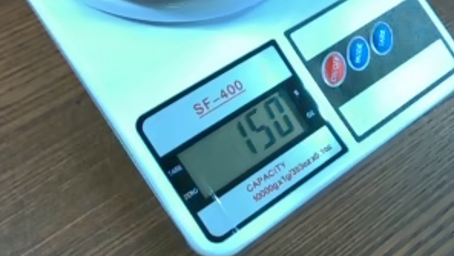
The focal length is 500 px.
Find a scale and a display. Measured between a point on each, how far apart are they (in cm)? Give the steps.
Scale: at (256, 85), depth ≈ 20.2 cm
Display: at (249, 138), depth ≈ 19.7 cm
Offset across the image ≈ 2.2 cm
Depth offset = 20.2 − 19.7 = 0.5 cm
Total distance = √(offset across the image² + depth offset²) = √(2.2² + 0.5²) = 2.3 cm
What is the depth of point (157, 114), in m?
0.189
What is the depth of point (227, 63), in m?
0.201
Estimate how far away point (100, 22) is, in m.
0.195
